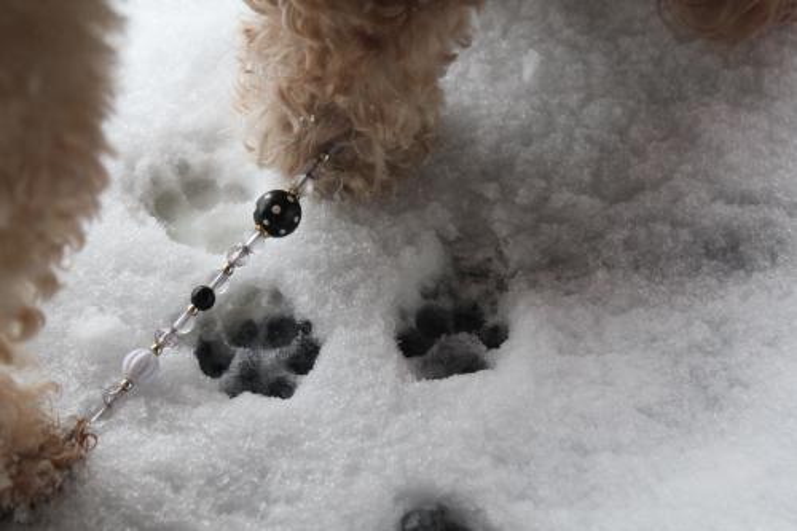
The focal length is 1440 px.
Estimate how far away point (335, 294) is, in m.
0.580
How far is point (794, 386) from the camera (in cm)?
55.5
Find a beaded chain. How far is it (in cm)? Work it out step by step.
Pixel: (203, 297)
Endpoints: (75, 434), (333, 147)
Apparent span = sqrt((333 - 75)^2 + (434 - 147)^2) = 386 px
Real span ≈ 14.6 cm
Distance from the camera = focal length * real span / apparent span = 1440 * 14.6 / 386 = 54.5 cm
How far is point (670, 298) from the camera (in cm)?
58.2
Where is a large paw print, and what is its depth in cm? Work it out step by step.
Pixel: (257, 351)
Endpoints: (195, 353), (319, 350)
Apparent span = sqrt((319 - 195)^2 + (353 - 350)^2) = 124 px
Real span ≈ 5.0 cm
Distance from the camera = focal length * real span / apparent span = 1440 * 5.0 / 124 = 58.1 cm
